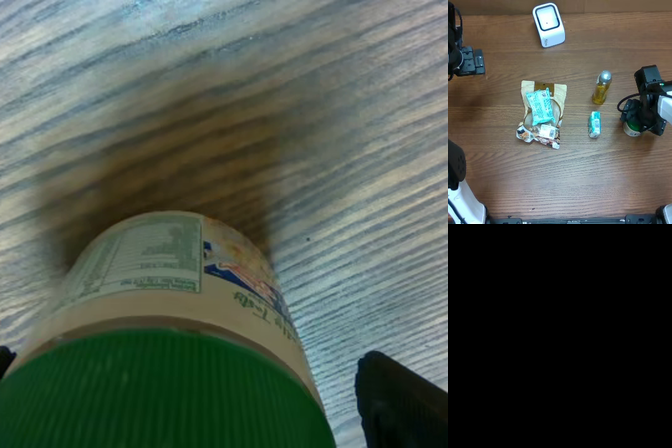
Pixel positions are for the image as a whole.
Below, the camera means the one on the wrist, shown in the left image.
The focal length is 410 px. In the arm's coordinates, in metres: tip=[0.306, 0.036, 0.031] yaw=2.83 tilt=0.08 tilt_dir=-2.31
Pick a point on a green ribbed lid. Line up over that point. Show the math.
Green ribbed lid: at (164, 375)
Where the gripper would land: (193, 286)
Gap right in the picture ≈ -0.005 m
Gap up in the picture ≈ 0.023 m (measured parallel to the ground, though from here the point appears below the landing spot)
Picture right, in the arm's axes = (cos(yaw), sin(yaw)) = (cos(2.83), sin(2.83)) = (-0.952, 0.307)
Picture up, in the arm's axes = (-sin(yaw), cos(yaw)) = (-0.307, -0.952)
Move = gap right × picture right + gap up × picture up = -0.005 × (-0.952, 0.307) + 0.023 × (-0.307, -0.952) = (-0.002, -0.023) m
New position = tip + move = (0.306, 0.036) + (-0.002, -0.023) = (0.304, 0.013) m
Length of the move = √((-0.002)² + (-0.023)²) = 0.023 m
Lined up before the move (within 0.02 m)? 0.023 ≥ 0.02, so no
